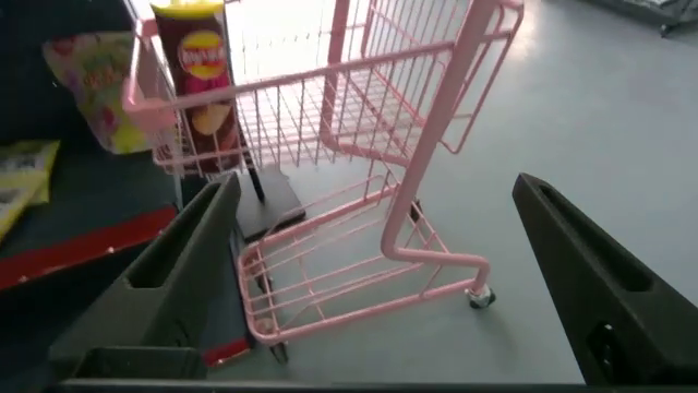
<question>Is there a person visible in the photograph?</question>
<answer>No, no person is visible.</answer>
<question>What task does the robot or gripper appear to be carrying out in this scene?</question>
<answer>It appears to be moving snack items between a shelf and a shopping cart.</answer>
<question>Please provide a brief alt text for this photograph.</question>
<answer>Gripper view of a pink wire cart</answer>
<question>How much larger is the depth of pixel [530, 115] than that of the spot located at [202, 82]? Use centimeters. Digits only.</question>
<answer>116.9</answer>
